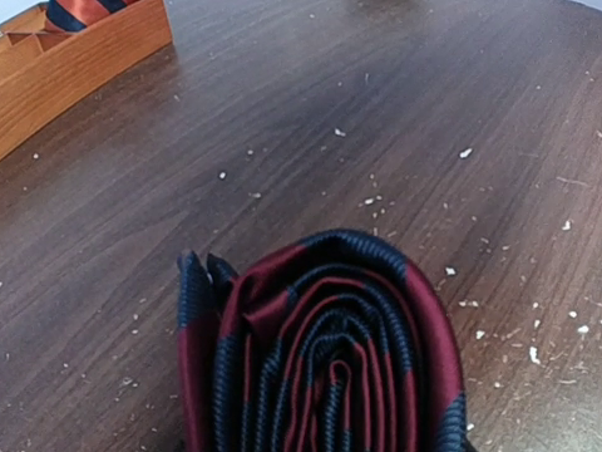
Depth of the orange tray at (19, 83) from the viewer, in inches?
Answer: Looks like 10 inches.
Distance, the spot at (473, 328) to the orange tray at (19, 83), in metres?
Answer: approx 0.32 metres
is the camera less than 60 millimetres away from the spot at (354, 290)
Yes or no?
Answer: no
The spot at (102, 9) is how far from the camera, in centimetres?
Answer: 29 centimetres, roughly.
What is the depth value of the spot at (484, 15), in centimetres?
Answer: About 34 centimetres.
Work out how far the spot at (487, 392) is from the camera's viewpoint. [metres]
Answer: Roughly 0.12 metres.
